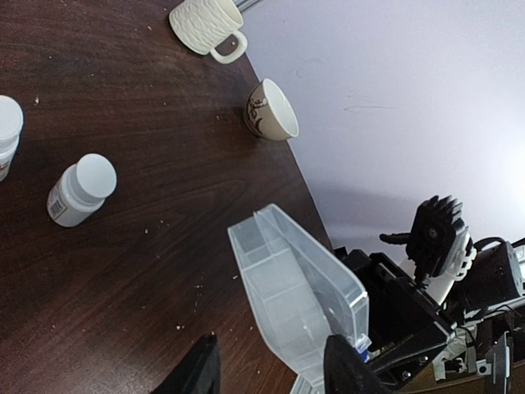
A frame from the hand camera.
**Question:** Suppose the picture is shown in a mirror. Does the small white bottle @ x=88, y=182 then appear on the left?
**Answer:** no

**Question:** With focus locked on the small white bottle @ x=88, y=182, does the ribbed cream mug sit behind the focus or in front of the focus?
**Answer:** behind the focus

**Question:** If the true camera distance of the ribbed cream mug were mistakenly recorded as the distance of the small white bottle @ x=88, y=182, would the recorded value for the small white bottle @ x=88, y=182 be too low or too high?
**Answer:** too high

